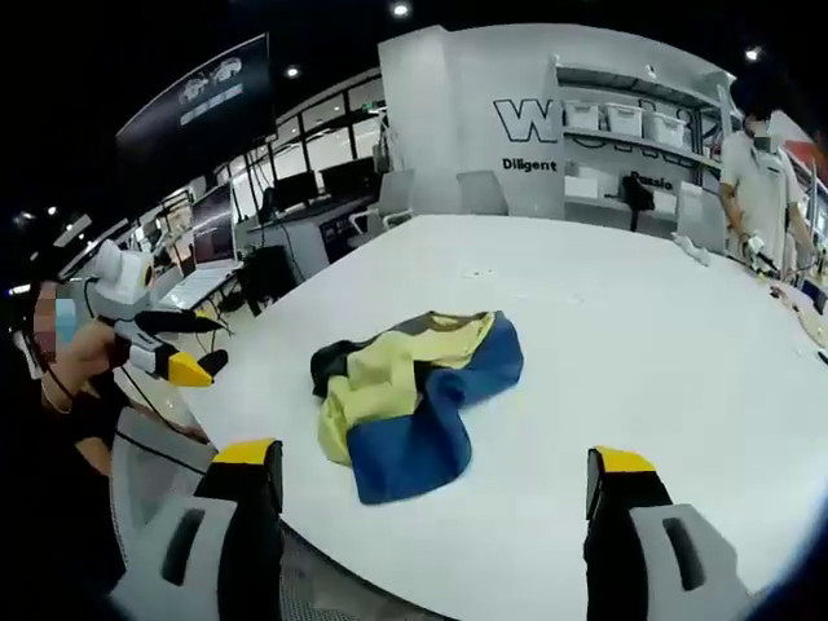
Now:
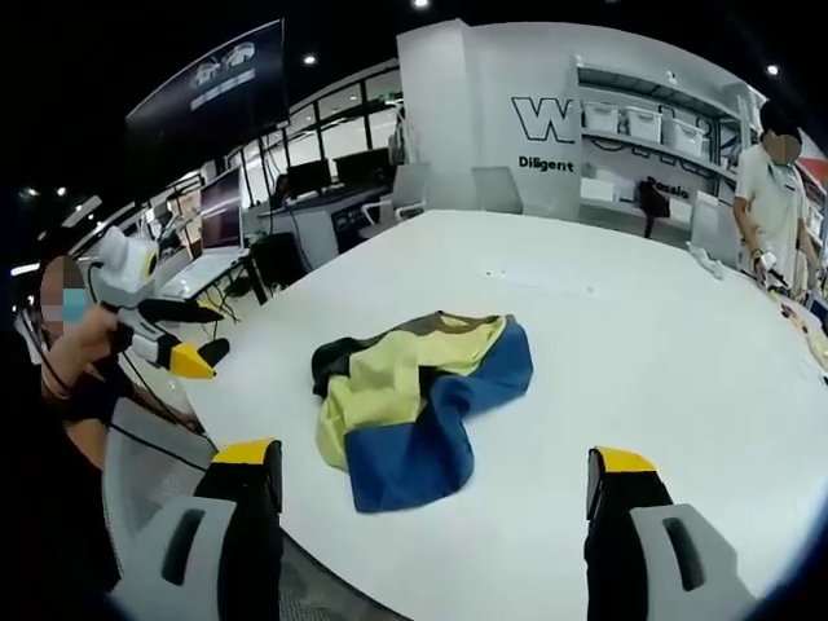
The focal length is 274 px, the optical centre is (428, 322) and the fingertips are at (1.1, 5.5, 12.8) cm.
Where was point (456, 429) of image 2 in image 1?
[453, 419]
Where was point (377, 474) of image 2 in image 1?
[379, 465]
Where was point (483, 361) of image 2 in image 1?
[475, 355]
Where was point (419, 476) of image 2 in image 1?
[419, 465]
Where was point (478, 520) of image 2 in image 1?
[477, 507]
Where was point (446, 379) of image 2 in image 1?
[441, 373]
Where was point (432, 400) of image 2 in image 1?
[428, 393]
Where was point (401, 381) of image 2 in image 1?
[398, 376]
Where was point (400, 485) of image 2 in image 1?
[401, 475]
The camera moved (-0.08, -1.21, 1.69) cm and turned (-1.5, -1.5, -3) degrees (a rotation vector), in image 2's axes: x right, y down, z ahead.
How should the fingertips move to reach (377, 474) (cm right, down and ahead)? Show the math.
Same point in image 1: (379, 465)
Lens distortion: too large to triangulate
Estimated depth ≈ 23.4 cm
Right of the camera ≈ -5.0 cm
Down from the camera ≈ 14.8 cm
From the fingertips = (right, down, depth) − fingertips = (-5.0, 14.8, 23.4) − (1.1, 5.5, 12.8) = (-6.1, 9.3, 10.6) cm
Between the fingers? no
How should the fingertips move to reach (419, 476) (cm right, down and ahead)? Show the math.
Same point in image 1: (419, 465)
Lens distortion: too large to triangulate
Estimated depth ≈ 24.0 cm
Right of the camera ≈ -0.8 cm
Down from the camera ≈ 15.2 cm
From the fingertips = (right, down, depth) − fingertips = (-0.8, 15.2, 24.0) − (1.1, 5.5, 12.8) = (-1.9, 9.7, 11.2) cm
Between the fingers? no
